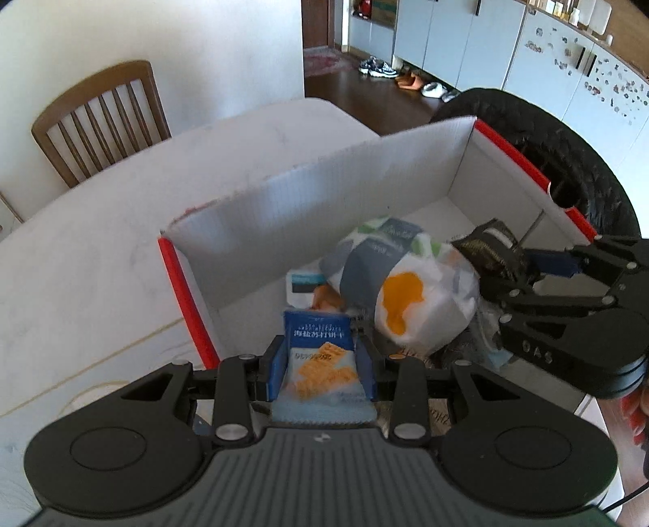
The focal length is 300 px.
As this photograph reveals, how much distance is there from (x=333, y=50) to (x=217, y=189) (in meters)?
2.862

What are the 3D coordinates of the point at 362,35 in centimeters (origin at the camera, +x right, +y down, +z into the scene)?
(35.8, -207.5, 207.7)

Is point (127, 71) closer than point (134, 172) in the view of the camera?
No

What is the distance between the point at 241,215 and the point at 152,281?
150 mm

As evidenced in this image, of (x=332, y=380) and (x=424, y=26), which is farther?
(x=424, y=26)

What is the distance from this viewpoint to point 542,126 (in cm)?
39.1

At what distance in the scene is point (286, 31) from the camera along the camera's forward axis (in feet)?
2.761

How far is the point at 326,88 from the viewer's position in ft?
6.354

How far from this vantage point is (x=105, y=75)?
59.1 centimetres

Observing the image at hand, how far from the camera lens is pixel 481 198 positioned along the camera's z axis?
27.0 cm

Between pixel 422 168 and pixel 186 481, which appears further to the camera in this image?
pixel 422 168

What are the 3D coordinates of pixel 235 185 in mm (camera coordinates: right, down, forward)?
(-98, -98, 329)

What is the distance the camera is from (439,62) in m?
1.614

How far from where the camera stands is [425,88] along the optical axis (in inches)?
72.34

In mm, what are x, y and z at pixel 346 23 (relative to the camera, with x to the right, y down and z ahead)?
(229, -2261, 2087)

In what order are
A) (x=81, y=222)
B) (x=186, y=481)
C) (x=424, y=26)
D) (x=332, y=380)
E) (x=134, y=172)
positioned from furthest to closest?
1. (x=424, y=26)
2. (x=134, y=172)
3. (x=81, y=222)
4. (x=332, y=380)
5. (x=186, y=481)

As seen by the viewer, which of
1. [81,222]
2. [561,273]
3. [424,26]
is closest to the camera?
[561,273]

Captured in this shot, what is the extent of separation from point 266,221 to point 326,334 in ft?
0.283

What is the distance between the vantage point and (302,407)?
0.434 feet

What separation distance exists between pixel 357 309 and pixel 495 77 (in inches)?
75.89

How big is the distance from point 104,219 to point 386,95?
83.67 inches

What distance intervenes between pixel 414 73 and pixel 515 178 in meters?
2.293

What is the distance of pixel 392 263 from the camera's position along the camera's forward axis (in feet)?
0.563
